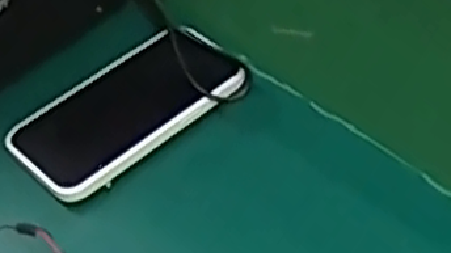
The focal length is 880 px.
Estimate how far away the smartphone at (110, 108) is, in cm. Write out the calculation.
Edges: (32, 176), (220, 51)
Actual size across the line of sight ≈ 14.7 cm
Size in pixels = √((220 - 32)² + (176 - 51)²) = 226 px
Depth = focal length × actual size / size in pixels = 880 × 14.7 / 226 = 57.2 cm
